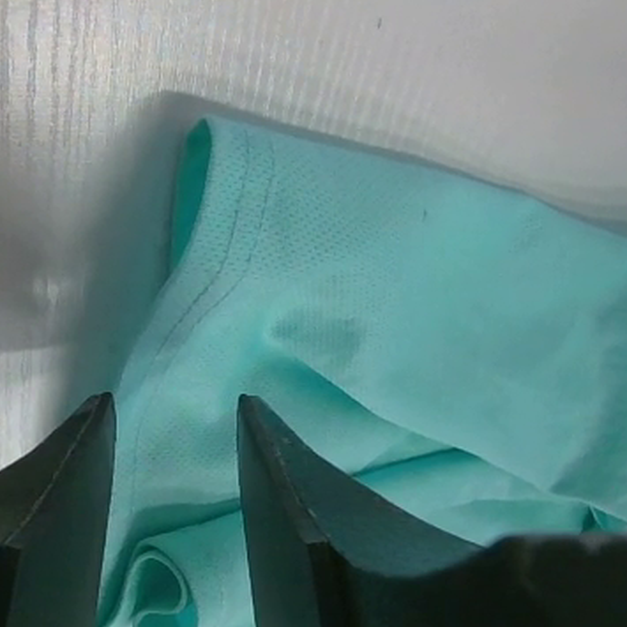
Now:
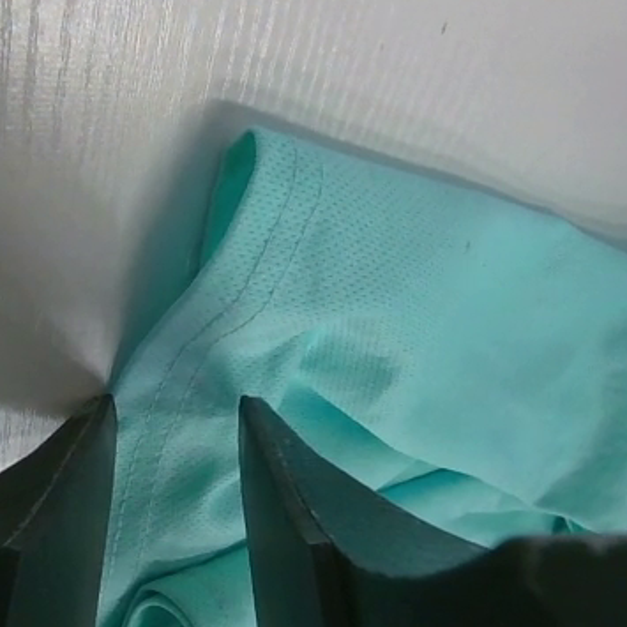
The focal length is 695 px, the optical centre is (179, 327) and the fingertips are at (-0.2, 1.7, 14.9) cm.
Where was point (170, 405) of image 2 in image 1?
[162, 375]
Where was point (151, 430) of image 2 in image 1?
[145, 400]
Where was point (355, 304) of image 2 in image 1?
[326, 273]
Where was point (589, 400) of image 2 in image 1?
[589, 378]
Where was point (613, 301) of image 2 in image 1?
[598, 277]
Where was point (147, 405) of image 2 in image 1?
[142, 380]
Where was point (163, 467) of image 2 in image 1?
[156, 429]
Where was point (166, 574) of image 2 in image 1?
[163, 531]
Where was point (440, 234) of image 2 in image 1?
[395, 205]
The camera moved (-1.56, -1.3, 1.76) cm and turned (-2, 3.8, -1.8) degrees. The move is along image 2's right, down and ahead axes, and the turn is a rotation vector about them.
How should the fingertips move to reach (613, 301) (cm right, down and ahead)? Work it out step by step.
In image 1: (598, 277)
Lens distortion: small
Without the rotation = (598, 277) rotated by (2, -3.8, 1.8) degrees = (540, 267)
Shift in x = 540 - 613 = -73 px
Pixels from centre = 540 - 179 = 361 px
Depth = (focal length * move right - pixels from centre * move ahead) / shift = (695 * (-1.56) - 361 * 1.76) / (-73) = (-1084.2 - 635.36) / (-73) = -1719.56 / (-73) = 23.6 cm
Right of the camera ≈ 14.9 cm
Down from the camera ≈ -0.9 cm
From the fingertips = (right, down, depth) - fingertips = (14.9, -0.9, 23.6) - (-0.2, 1.7, 14.9) = (15.1, -2.6, 8.7) cm
Between the fingers? no
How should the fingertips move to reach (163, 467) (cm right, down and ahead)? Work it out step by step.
In image 1: (156, 429)
Lens distortion: small
Without the rotation = (156, 429) rotated by (2, -3.8, 1.8) degrees = (107, 403)
Shift in y = 403 - 467 = -64 px
Pixels from centre = 403 - 327 = 76 px
Depth = (focal length * move down - pixels from centre * move ahead) / shift = (695 * (-1.3) - 76 * 1.76) / (-64) = (-903.5 - 133.76) / (-64) = -1037.26 / (-64) = 16.2 cm
Right of the camera = (x - centre x) * depth / focal length = (163 - 179) * 16.2 / 695 = -0.4 cm
Down from the camera = (y - centre y) * depth / focal length = (467 - 327) * 16.2 / 695 = 3.3 cm
From the fingertips = (right, down, depth) - fingertips = (-0.4, 3.3, 16.2) - (-0.2, 1.7, 14.9) = (-0.2, 1.6, 1.3) cm
Between the fingers? no
